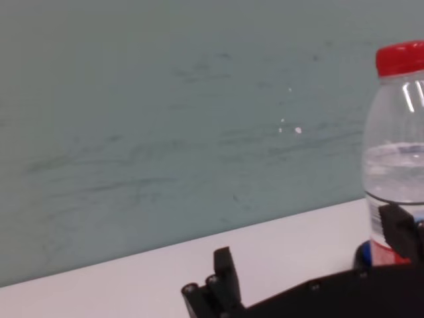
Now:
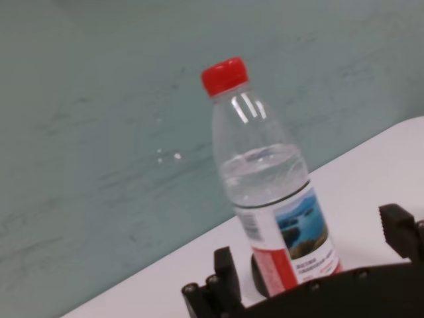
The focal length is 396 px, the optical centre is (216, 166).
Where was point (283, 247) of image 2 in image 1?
hidden
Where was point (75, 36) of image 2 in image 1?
out of view
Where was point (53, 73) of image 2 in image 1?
[206, 23]
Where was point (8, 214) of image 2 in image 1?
[137, 144]
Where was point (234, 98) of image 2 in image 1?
[407, 84]
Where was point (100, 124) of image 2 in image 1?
[234, 82]
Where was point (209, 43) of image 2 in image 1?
[364, 21]
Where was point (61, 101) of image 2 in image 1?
[206, 51]
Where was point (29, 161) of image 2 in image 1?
[165, 101]
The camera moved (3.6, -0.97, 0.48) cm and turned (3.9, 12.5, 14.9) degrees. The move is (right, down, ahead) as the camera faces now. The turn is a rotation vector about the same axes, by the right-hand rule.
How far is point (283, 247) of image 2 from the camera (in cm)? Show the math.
Same point in image 1: hidden, so can't triangulate
Estimated depth ≈ 28.5 cm
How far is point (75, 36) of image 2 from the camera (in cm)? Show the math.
Same point in image 1: out of view, so can't triangulate
Estimated depth ≈ 49.3 cm
